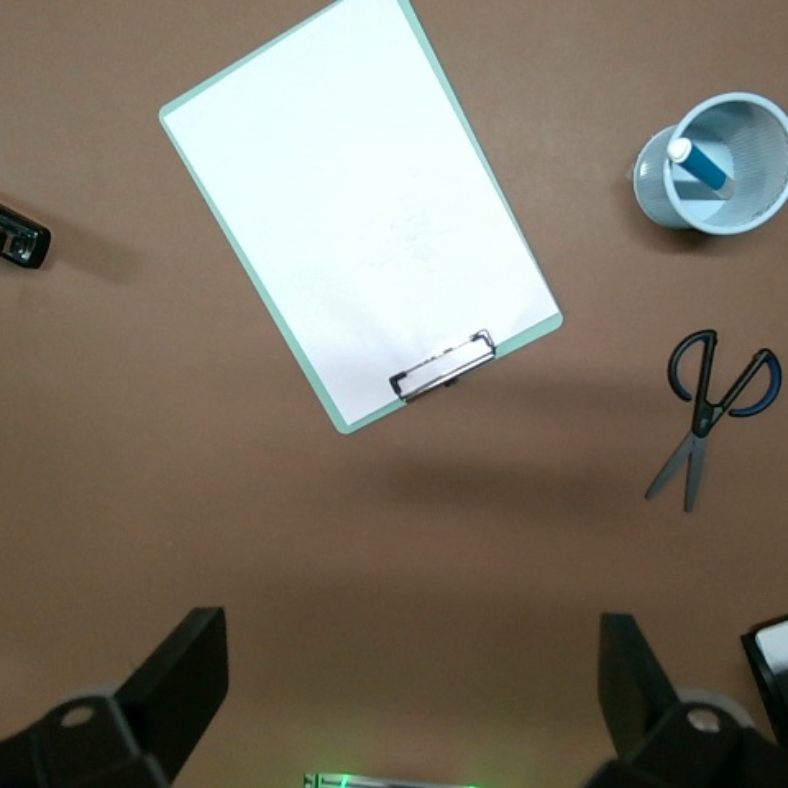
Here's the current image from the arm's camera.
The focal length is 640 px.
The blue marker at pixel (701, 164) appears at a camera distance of 43.5 centimetres.
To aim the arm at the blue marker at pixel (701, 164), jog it 18.0 centimetres to the right and 18.7 centimetres up.
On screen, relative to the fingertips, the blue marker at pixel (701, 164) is higher.
